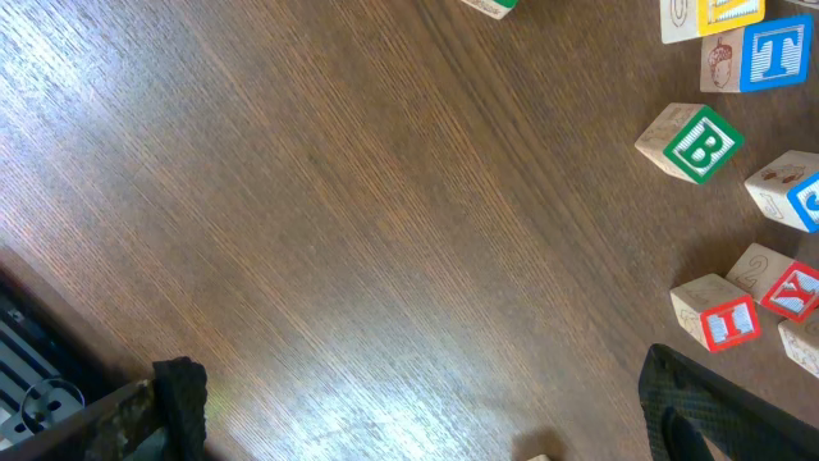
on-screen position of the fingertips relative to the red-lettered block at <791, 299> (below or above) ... Below.
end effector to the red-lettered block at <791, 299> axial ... 5.0 inches.
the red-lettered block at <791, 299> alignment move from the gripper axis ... Right by 8.7 inches / down by 2.7 inches.
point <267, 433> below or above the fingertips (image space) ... Below.
